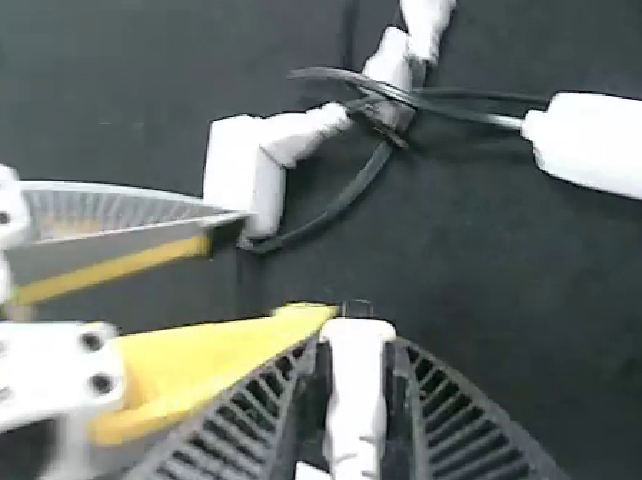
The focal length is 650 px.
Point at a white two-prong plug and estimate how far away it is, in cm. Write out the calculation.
Position in the image: (352, 405)
Edges: (326, 432), (385, 432)
Apparent size = 385 − 326 = 59 px
Real size ≈ 1.1 cm
Depth = focal length × real size / apparent size = 650 × 1.1 / 59 = 12.1 cm
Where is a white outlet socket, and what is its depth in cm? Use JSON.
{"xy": [614, 145], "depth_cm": 22.6}
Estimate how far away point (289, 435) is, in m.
0.10
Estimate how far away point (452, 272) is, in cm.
24.8
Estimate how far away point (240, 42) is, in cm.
34.9
